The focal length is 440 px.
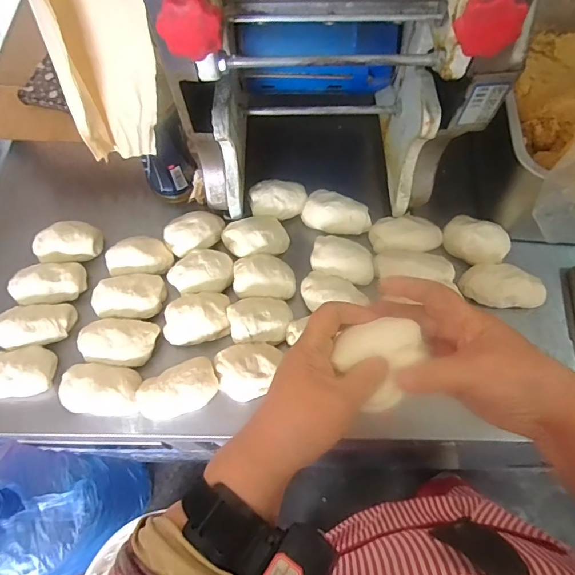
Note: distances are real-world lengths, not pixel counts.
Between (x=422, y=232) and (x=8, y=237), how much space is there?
1.820ft

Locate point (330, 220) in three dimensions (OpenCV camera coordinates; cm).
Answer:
(5.6, -8.8, 56.9)

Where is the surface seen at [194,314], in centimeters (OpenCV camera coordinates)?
(-10.7, 3.1, 49.7)

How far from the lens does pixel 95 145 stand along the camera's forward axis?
1.501 feet

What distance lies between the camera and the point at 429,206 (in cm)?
70.7

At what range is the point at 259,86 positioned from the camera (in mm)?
544

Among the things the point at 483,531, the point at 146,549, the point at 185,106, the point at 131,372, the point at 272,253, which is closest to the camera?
the point at 146,549

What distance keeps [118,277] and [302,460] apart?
1.140ft

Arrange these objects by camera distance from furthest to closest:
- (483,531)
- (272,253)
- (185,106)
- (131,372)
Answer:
(272,253)
(131,372)
(185,106)
(483,531)

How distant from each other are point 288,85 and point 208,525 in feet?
1.588

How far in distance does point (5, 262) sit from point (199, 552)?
0.491 metres

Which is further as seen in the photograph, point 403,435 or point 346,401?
point 403,435

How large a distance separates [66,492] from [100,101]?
0.724 meters

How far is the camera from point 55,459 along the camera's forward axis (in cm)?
85.0

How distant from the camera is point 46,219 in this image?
0.612m

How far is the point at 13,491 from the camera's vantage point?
806mm

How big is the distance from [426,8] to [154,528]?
451 mm

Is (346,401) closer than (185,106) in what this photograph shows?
Yes

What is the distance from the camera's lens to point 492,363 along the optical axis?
0.267 metres

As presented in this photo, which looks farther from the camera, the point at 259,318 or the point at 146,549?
the point at 259,318

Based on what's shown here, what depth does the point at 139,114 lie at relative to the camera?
45.7 centimetres

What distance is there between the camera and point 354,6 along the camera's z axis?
37.4cm

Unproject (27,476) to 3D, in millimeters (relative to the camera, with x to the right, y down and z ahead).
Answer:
(-499, 363, 838)
